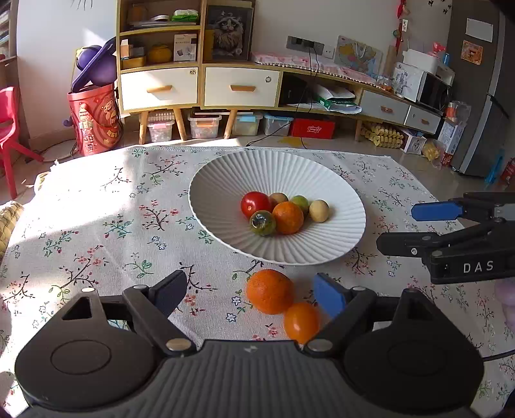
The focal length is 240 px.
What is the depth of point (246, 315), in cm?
20.4
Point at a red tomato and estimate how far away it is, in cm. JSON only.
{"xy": [254, 201], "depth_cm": 27.0}
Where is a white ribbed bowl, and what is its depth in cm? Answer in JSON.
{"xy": [219, 186], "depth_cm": 29.5}
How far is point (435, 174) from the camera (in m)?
1.38
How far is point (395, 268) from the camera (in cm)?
26.1
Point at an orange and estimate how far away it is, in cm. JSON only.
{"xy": [269, 289], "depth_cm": 18.8}
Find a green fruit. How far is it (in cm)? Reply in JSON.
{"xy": [261, 222], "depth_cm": 23.9}
